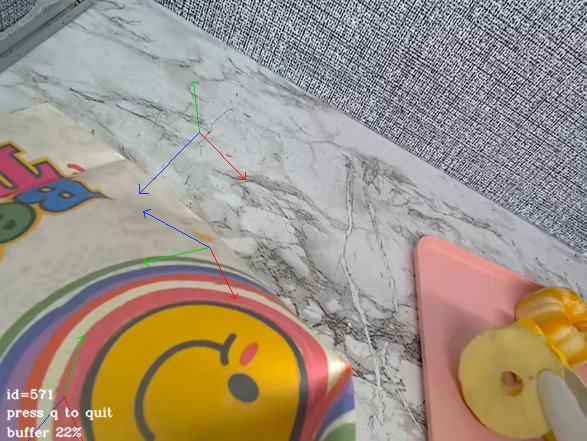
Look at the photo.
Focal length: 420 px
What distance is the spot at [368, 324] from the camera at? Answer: 0.391 metres
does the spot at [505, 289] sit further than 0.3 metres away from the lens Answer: yes
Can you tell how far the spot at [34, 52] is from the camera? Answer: 0.420 metres
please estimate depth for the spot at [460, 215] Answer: 0.571 metres
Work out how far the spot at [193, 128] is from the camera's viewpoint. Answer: 0.452 metres
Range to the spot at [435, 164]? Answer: 0.653 metres
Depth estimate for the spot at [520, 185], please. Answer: 0.648 metres
